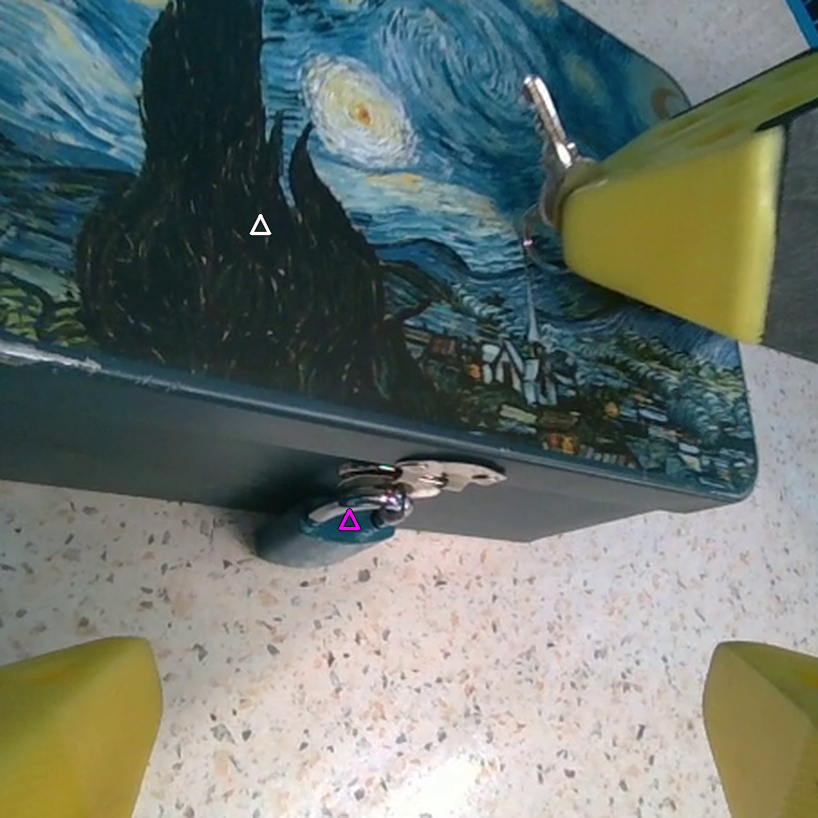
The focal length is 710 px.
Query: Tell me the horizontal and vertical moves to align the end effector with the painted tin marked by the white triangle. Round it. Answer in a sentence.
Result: Along its own axes, the gripper should go toward the painted tin marked by the white triangle by 3 cm left and 5 cm up.
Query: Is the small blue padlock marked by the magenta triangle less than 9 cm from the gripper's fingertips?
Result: Yes.
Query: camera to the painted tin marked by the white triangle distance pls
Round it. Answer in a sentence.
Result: From the lens, the painted tin marked by the white triangle is about 11 cm away.
